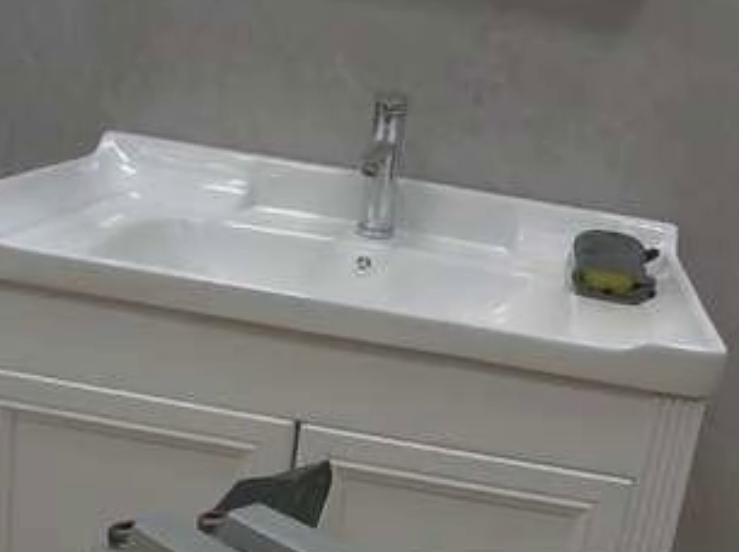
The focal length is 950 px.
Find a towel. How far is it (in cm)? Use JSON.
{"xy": [614, 265], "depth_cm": 116.0}
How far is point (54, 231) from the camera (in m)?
1.01
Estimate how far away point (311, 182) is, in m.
1.30
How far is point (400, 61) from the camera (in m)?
1.28
